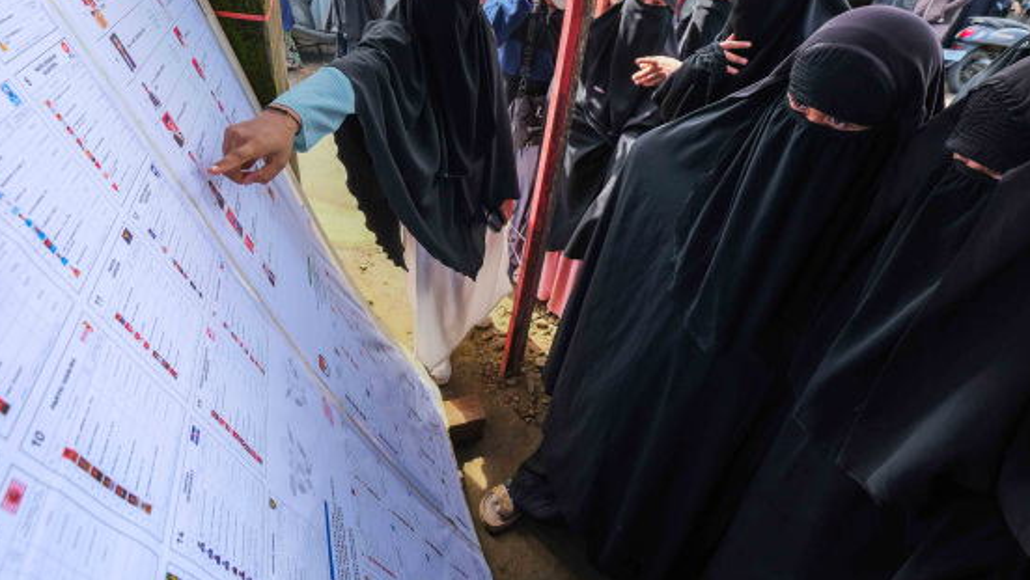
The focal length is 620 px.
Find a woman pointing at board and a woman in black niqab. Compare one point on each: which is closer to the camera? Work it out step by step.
Woman pointing at board: pixel (415, 140), depth ≈ 182.8 cm
Woman in black niqab: pixel (717, 293), depth ≈ 151.3 cm
Compare the depths: 151.3 < 182.8
Answer: woman in black niqab
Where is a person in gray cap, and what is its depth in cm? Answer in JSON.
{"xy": [528, 62], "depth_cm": 283.4}
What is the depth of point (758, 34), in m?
1.94
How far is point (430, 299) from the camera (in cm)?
234.3
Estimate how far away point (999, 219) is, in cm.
117.1
